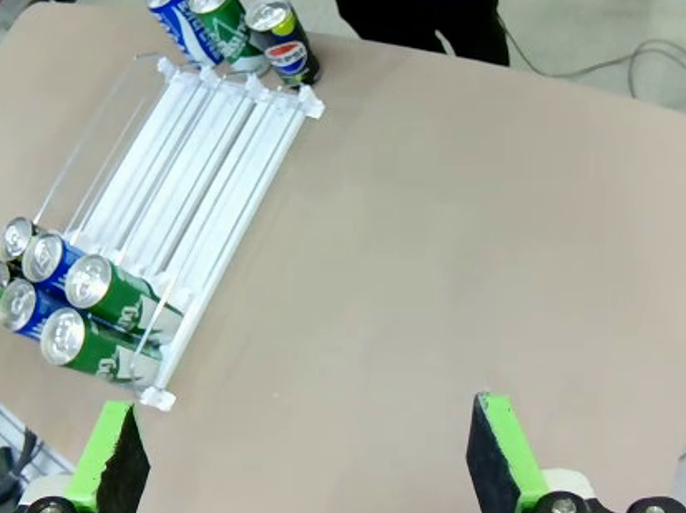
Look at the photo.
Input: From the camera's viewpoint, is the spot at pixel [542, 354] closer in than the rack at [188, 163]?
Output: yep
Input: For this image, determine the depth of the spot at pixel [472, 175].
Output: 0.593m
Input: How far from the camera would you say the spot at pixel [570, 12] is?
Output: 1.659m
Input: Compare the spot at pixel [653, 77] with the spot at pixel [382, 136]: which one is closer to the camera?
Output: the spot at pixel [382, 136]
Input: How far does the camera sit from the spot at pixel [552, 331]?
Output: 0.520m
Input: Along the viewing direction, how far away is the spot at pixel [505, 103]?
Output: 0.610m
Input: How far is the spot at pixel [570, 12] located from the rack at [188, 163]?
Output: 1.450m
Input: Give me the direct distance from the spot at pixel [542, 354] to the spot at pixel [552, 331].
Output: 0.023m
